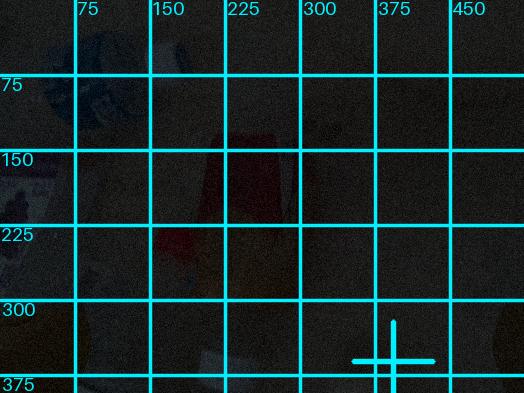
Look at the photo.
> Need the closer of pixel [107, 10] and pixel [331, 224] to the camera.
Pixel [331, 224] is nearer the lens.
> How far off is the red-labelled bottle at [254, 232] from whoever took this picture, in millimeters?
The depth is 203 millimetres.
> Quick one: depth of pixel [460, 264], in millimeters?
Roughly 222 millimetres.
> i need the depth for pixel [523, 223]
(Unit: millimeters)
It's roughly 218 millimetres from the lens.
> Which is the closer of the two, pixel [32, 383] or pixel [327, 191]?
Pixel [32, 383] is nearer the lens.
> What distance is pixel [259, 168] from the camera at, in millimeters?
210 millimetres, roughly.
